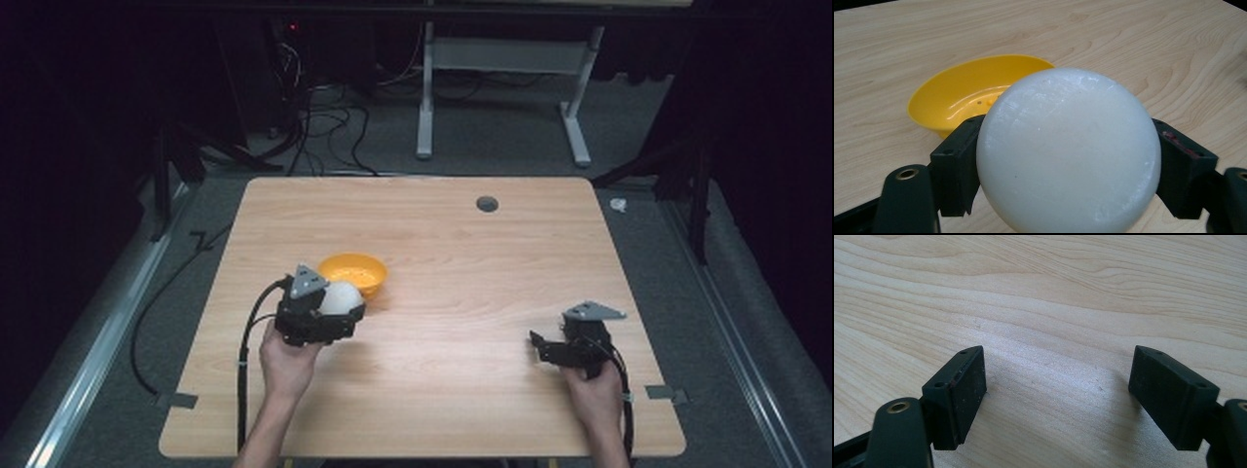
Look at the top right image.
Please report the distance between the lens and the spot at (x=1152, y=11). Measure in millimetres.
Roughly 385 millimetres from the viewpoint.
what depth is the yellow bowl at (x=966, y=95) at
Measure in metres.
About 0.199 metres from the camera.
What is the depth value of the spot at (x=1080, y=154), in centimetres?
I'd estimate 7.0 centimetres.
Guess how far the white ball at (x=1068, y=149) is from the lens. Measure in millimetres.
That's 70 millimetres.
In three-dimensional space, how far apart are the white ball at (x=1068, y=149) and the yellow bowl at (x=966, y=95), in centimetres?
Just about 15.4 centimetres.
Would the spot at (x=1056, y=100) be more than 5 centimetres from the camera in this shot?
Yes.
